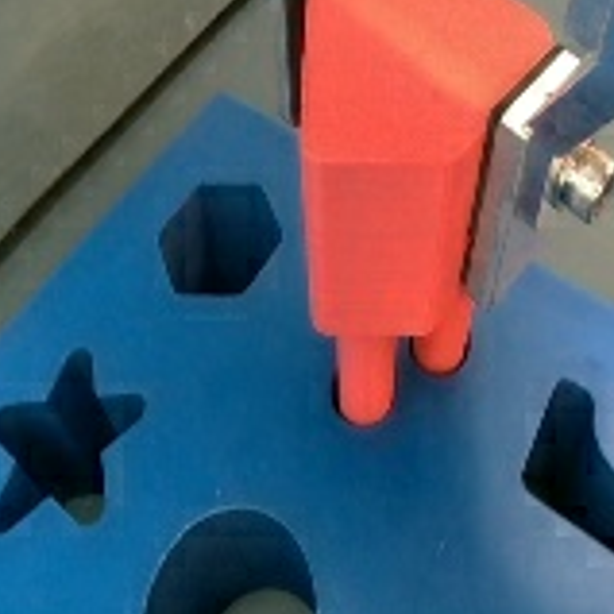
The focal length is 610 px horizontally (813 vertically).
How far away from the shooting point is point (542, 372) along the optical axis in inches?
6.79

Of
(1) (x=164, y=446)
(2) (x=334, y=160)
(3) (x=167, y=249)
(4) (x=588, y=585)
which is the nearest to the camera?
(2) (x=334, y=160)

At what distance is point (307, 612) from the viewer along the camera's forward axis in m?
0.194

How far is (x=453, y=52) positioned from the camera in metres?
0.117

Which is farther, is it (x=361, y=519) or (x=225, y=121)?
(x=225, y=121)

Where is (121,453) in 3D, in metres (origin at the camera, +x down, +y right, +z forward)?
(0.031, -0.052, 0.175)

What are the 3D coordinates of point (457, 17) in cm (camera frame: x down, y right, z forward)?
(-4.6, 3.2, 12.3)

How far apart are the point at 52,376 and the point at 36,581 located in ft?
0.156

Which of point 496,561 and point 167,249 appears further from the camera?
point 167,249

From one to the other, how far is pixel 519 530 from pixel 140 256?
136 mm

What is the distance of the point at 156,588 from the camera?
15.8 centimetres

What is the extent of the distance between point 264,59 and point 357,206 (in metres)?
0.238

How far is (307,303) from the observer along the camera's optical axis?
0.193 metres

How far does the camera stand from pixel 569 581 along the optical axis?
0.145 meters

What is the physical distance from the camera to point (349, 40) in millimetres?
123

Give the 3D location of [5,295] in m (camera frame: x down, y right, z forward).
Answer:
(-0.004, -0.130, 0.273)

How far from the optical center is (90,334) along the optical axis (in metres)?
0.196

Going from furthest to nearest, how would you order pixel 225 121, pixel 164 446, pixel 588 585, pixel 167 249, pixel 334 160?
pixel 225 121
pixel 167 249
pixel 164 446
pixel 588 585
pixel 334 160

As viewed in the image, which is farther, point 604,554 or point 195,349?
point 195,349

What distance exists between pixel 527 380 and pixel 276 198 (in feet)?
0.319

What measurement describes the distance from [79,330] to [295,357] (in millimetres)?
70

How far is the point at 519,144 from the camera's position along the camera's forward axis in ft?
0.347

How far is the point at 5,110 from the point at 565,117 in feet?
0.848
